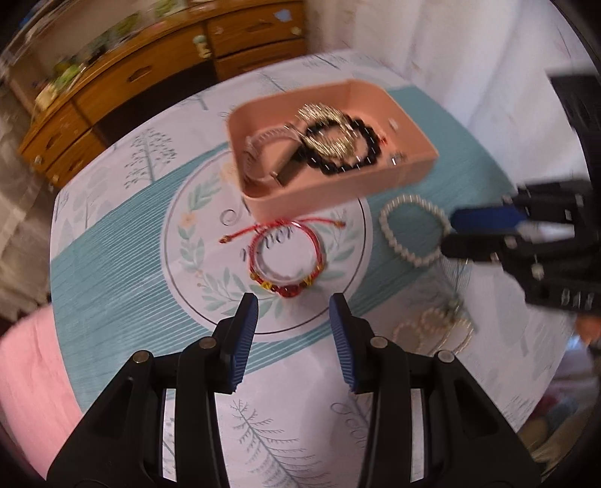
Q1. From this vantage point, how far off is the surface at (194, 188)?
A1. 226mm

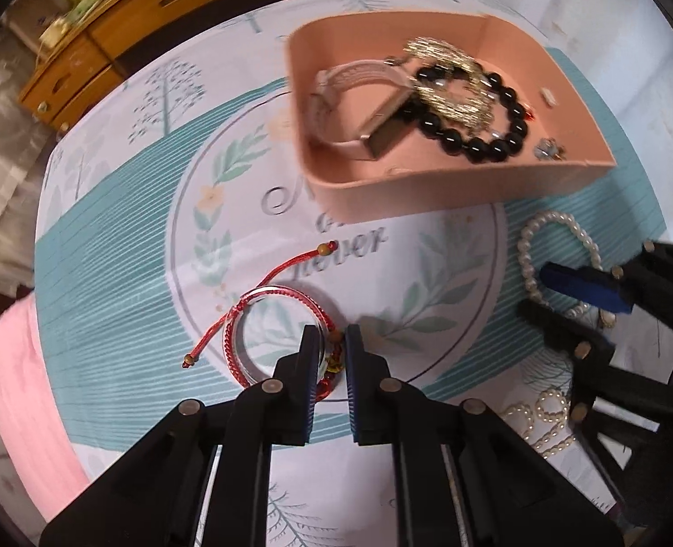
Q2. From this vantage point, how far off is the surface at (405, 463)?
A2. 50mm

